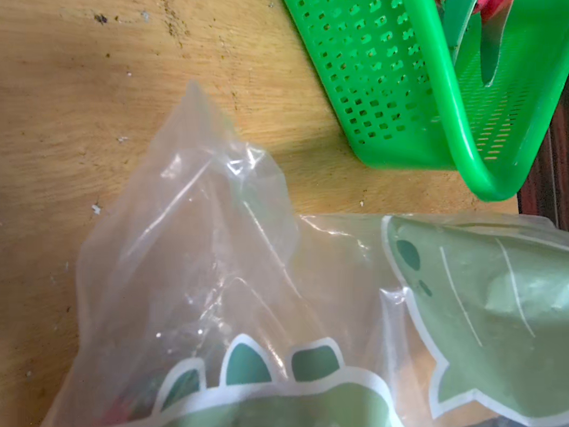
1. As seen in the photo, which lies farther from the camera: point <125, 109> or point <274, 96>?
point <274, 96>
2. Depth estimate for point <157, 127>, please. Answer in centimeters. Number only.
17.8
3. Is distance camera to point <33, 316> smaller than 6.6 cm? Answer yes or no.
No.
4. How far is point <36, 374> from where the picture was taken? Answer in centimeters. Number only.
13.5
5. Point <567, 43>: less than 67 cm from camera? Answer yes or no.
Yes.
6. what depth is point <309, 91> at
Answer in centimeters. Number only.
25.1
